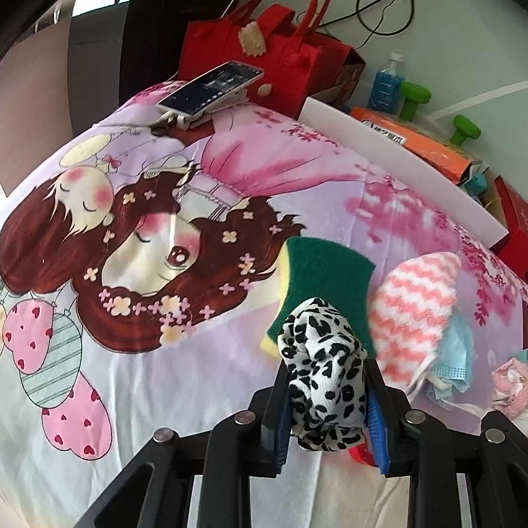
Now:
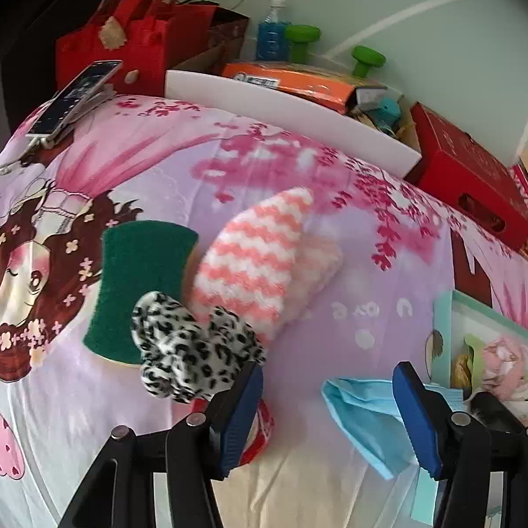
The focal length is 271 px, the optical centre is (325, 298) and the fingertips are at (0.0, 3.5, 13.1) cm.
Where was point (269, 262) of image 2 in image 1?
[434, 299]
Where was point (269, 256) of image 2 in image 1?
[434, 294]
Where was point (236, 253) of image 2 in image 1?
[408, 288]
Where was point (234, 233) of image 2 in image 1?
[406, 272]
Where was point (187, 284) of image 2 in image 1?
[368, 306]
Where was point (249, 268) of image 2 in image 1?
[418, 302]
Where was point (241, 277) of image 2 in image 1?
[411, 307]
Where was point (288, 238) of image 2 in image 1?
[445, 285]
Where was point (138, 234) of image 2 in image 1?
[324, 249]
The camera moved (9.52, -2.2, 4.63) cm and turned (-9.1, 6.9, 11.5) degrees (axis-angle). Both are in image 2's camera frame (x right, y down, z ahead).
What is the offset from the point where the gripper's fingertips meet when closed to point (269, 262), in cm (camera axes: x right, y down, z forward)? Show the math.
Match in image 1: (434, 299)
Lens distortion: small
With the camera's turn undone = (434, 299) rotated by (9.1, -6.9, -11.5) degrees = (393, 238)
Disparity in x = 393 - 269 = 124 px
Pixels from centre = 393 - 325 = 68 px
Depth = (focal length * move right - pixels from centre * move ahead) / disparity = (271 * 9.52 - 68 * 4.63) / 124 = (2579.92 - 314.84) / 124 = 2265.08 / 124 = 18.3 cm
Right of the camera = (x - centre x) * depth / focal length = (269 - 325) * 18.3 / 271 = -3.8 cm
Down from the camera = (y - centre y) * depth / focal length = (262 - 298) * 18.3 / 271 = -2.4 cm
From the fingertips = (right, down, depth) - fingertips = (-3.8, -2.4, 18.3) - (0.0, 3.5, 13.1) = (-3.8, -5.9, 5.2) cm
Between the fingers? no
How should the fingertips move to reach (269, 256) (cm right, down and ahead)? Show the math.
Match in image 1: (434, 294)
Lens distortion: small
With the camera's turn undone = (434, 294) rotated by (9.1, -6.9, -11.5) degrees = (392, 234)
Disparity in x = 392 - 269 = 123 px
Pixels from centre = 392 - 325 = 67 px
Depth = (focal length * move right - pixels from centre * move ahead) / disparity = (271 * 9.52 - 67 * 4.63) / 123 = (2579.92 - 310.21) / 123 = 2269.71 / 123 = 18.5 cm
Right of the camera ~ -3.9 cm
Down from the camera ~ -3.0 cm
From the fingertips = (right, down, depth) - fingertips = (-3.9, -3.0, 18.5) - (0.0, 3.5, 13.1) = (-3.9, -6.5, 5.4) cm
Between the fingers? no
